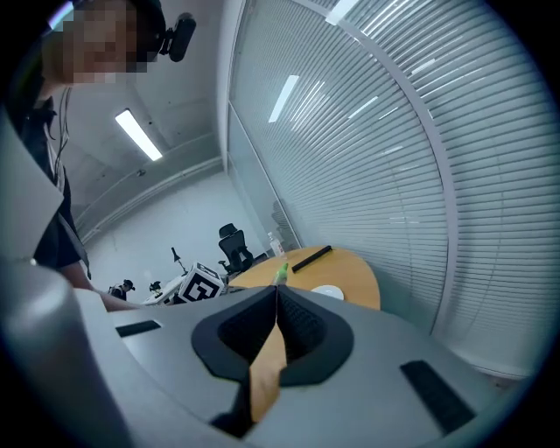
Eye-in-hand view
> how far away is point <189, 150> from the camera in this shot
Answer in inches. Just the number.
107.5
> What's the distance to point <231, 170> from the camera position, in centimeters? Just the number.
262.2
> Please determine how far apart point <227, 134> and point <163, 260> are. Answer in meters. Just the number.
3.483
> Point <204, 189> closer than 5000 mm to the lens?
Yes.
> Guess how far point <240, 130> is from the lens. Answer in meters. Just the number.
1.241
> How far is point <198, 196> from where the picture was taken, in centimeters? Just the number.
318.2
